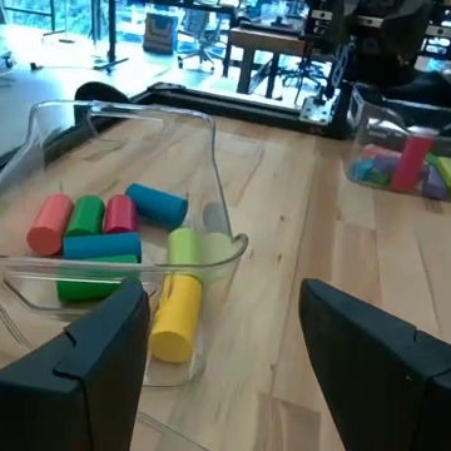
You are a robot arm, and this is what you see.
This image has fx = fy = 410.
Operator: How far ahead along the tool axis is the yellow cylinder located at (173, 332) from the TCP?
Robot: 12.9 cm forward.
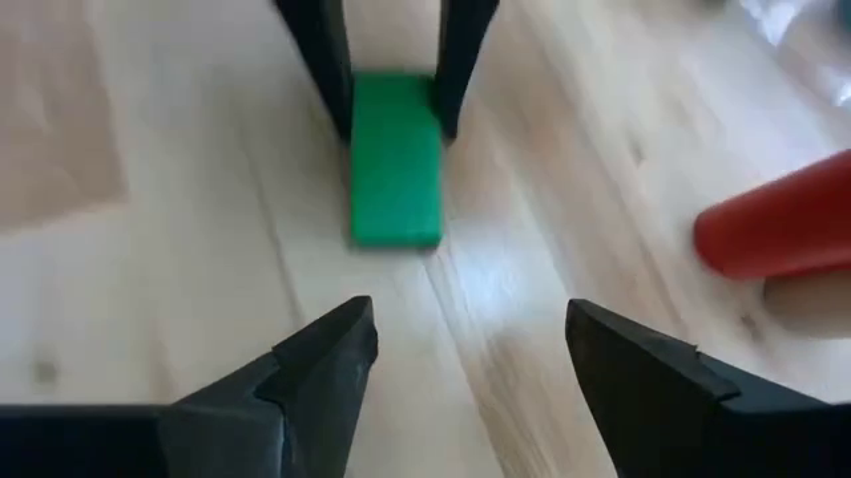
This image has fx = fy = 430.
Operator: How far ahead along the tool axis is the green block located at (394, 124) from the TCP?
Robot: 5.5 cm forward.
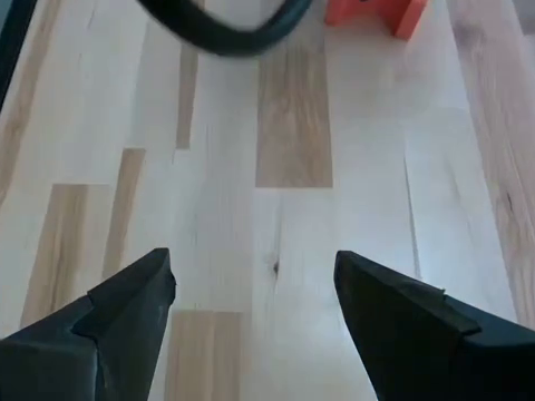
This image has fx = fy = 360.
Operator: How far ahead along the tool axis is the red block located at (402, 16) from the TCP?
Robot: 17.4 cm forward.
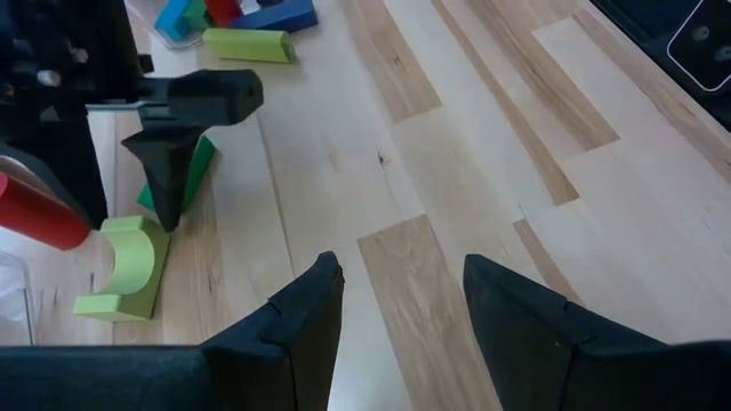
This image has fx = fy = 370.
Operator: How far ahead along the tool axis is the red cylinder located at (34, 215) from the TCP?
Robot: 12.1 cm forward.
